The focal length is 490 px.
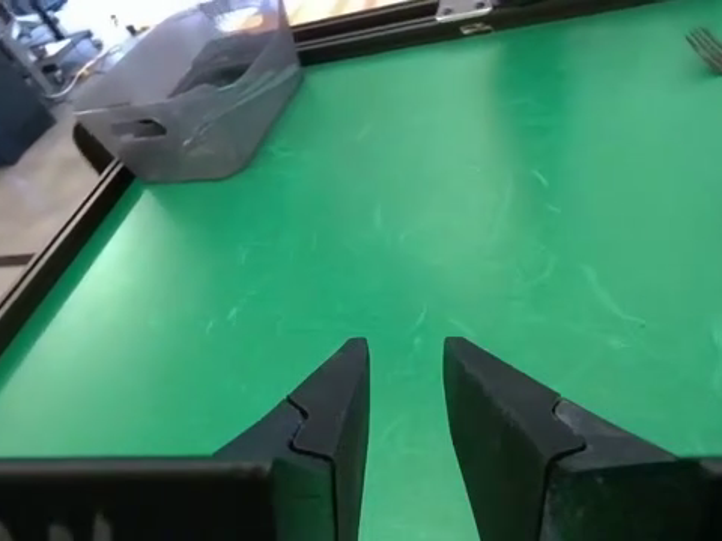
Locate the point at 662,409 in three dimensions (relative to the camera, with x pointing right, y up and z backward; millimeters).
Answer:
(126, -58, -201)

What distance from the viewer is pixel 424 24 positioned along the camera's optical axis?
0.469 m

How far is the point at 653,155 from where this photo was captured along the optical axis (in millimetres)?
295

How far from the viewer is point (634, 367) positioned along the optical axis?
21.5 cm

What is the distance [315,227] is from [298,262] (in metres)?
0.032

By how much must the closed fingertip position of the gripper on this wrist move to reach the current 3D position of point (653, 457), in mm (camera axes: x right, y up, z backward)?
(24, -2, 52)

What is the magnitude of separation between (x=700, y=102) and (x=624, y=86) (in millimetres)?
51

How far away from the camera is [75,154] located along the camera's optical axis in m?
2.675

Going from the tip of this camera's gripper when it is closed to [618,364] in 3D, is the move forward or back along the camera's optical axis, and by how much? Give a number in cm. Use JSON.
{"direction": "forward", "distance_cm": 10.9}

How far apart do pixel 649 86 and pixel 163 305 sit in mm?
372

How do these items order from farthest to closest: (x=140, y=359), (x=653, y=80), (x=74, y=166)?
1. (x=74, y=166)
2. (x=653, y=80)
3. (x=140, y=359)

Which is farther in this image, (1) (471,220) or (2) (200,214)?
(2) (200,214)

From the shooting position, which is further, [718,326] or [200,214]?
[200,214]

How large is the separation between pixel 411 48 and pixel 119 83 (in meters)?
0.276

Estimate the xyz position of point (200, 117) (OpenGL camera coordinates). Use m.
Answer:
(-0.127, 0.121, -0.386)

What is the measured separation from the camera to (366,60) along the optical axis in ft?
1.602

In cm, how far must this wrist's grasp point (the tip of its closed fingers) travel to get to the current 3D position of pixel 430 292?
17.0

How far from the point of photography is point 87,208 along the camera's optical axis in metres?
0.425

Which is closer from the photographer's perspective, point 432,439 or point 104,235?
point 432,439

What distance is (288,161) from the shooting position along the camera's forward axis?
40.9 centimetres

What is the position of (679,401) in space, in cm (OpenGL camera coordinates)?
(13.2, -5.5, -20.0)

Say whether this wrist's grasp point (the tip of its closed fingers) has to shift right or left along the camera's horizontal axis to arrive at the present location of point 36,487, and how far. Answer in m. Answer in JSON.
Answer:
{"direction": "left", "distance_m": 0.034}

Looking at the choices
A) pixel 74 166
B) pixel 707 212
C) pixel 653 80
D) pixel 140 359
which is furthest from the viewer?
pixel 74 166

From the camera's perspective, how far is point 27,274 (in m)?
0.387

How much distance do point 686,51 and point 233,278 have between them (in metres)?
0.363

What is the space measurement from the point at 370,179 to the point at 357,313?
121mm

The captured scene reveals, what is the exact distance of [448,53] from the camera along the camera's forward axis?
0.450 metres
